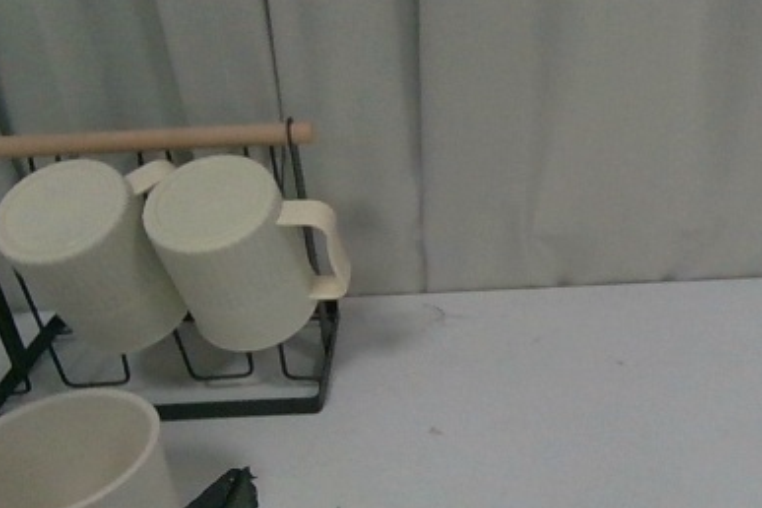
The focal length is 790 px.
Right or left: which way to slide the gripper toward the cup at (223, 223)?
left

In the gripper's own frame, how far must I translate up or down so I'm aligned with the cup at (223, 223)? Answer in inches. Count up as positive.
-4.2

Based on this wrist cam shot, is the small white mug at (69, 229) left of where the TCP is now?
Yes.

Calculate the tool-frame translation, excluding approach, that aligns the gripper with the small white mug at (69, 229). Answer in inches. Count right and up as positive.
[-8.9, -4.2]

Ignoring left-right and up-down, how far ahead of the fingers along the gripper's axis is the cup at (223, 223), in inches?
12.0

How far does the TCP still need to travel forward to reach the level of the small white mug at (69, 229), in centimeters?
30.0

